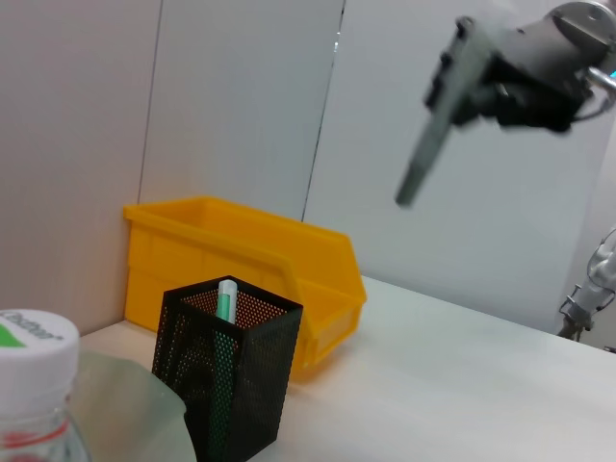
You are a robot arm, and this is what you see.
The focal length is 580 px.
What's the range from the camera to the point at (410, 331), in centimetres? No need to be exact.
about 71 centimetres
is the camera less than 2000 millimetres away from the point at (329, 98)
yep
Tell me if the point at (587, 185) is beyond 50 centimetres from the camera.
yep
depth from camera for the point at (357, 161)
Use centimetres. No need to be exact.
about 91 centimetres
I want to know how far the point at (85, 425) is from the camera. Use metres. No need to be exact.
about 0.39 metres
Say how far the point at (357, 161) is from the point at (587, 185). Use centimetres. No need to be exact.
about 32 centimetres
